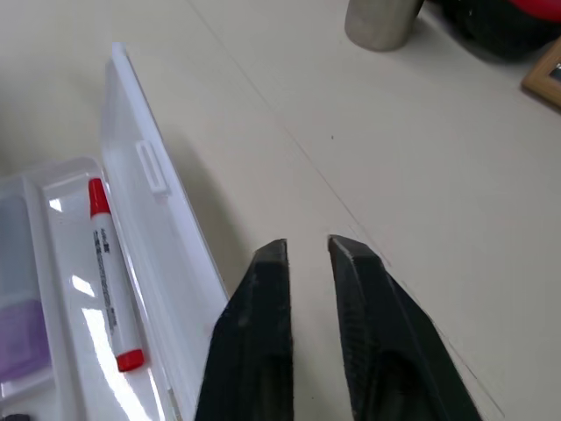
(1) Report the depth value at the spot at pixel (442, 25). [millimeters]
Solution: It's 390 mm away.
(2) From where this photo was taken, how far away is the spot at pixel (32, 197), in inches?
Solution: The spot at pixel (32, 197) sits about 9.2 in away.
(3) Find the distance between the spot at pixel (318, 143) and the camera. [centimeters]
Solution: It's 28.6 cm away.
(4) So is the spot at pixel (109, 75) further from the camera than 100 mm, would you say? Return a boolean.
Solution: True
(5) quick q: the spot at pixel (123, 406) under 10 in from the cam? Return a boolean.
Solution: True
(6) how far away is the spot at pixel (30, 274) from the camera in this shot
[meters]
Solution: Approximately 0.207 m.
